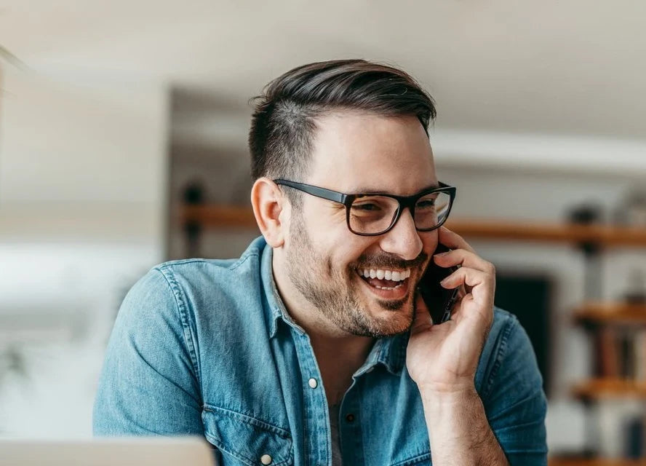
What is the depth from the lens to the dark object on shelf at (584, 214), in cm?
298.6
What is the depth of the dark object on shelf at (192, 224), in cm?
228.7
